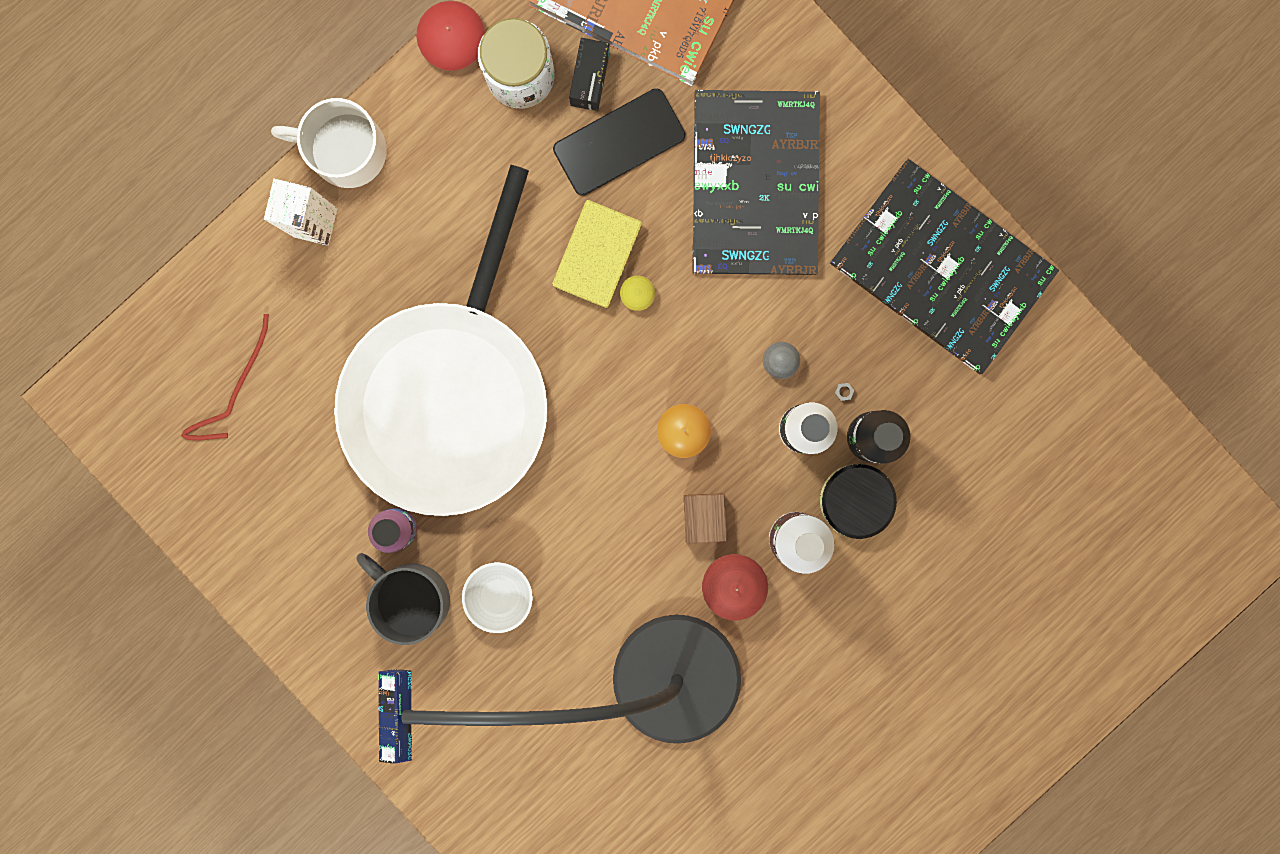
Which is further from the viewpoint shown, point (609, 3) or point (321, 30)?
point (321, 30)

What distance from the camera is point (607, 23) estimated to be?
2461mm

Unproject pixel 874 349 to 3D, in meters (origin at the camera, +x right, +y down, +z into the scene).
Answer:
(0.270, -0.089, 2.492)

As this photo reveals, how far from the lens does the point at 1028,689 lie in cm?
249.0

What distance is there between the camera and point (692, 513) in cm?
244.9

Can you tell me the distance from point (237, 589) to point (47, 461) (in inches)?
30.26

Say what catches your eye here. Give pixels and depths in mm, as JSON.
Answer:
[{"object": "box", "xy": [589, 74], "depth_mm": 2430}, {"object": "block", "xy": [705, 518], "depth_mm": 2449}]

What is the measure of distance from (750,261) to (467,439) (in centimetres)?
38.3

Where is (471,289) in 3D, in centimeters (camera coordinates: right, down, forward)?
(-19.1, -15.6, 245.2)

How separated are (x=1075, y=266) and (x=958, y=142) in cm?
24.7

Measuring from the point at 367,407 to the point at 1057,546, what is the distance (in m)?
0.808

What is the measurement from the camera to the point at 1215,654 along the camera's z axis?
313.6cm

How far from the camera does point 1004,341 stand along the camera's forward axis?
97.14 inches

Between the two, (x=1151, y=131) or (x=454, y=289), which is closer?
(x=454, y=289)

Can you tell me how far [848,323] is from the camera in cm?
249.3

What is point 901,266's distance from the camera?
2.468m

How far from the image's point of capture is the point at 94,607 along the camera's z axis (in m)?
3.133
